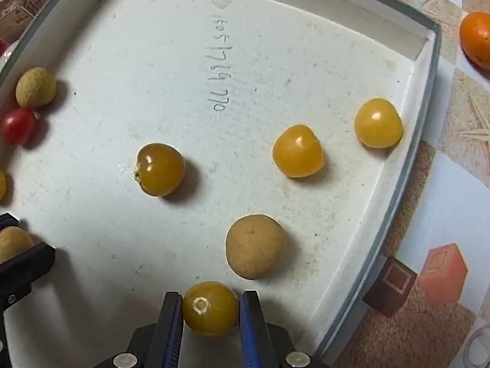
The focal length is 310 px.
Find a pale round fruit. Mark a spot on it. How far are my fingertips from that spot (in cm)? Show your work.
Where the fingertips would meet: pixel (211, 309), depth ≈ 12.9 cm
Pale round fruit: pixel (257, 238), depth ≈ 11.5 cm
Forward = object depth - fingertip depth = 11.5 - 12.9 = -1.4 cm
Right of the fingertips ≈ 1.7 cm
Down from the fingertips ≈ -3.1 cm
Total distance = sqrt(forward^2 + right^2 + down^2) = sqrt((-1.4)^2 + 1.7^2 + (-3.1)^2) = 3.8 cm
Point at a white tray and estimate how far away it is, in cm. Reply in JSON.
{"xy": [131, 40], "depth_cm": 15.7}
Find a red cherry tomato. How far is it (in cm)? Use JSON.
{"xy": [19, 124], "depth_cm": 14.8}
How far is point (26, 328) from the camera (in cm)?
15.8
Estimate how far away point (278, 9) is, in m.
0.142
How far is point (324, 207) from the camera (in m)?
0.133
